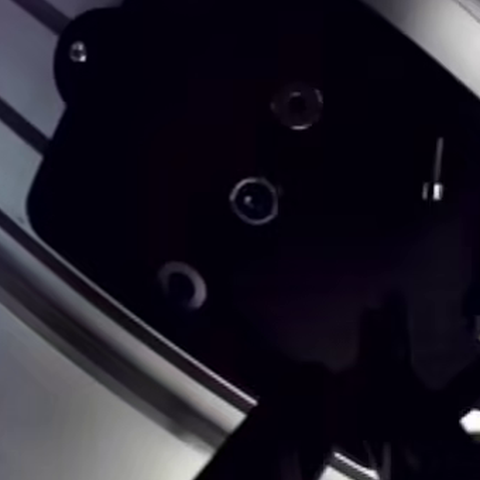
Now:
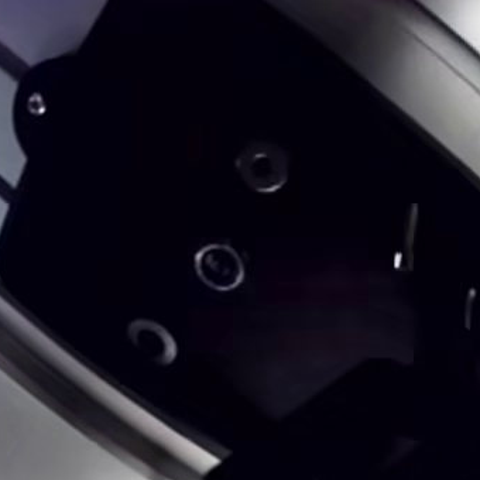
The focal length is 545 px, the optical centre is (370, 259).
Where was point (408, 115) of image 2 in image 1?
[434, 57]
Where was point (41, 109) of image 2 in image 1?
[83, 57]
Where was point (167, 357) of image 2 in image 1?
[196, 301]
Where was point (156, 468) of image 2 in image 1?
[174, 419]
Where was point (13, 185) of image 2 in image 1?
[49, 136]
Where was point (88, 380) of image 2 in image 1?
[113, 334]
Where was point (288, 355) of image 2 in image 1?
[318, 293]
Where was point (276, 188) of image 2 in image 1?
[309, 125]
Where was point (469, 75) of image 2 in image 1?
out of view
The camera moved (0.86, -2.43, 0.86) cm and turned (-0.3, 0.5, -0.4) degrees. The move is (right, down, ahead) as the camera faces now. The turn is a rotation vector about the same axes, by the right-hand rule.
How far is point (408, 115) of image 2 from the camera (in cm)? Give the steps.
Same point in image 1: (434, 57)
Lens distortion: too large to triangulate
Estimated depth ≈ 16.7 cm
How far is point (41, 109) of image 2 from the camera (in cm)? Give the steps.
Same point in image 1: (83, 57)
Lens distortion: too large to triangulate
Estimated depth ≈ 16.2 cm
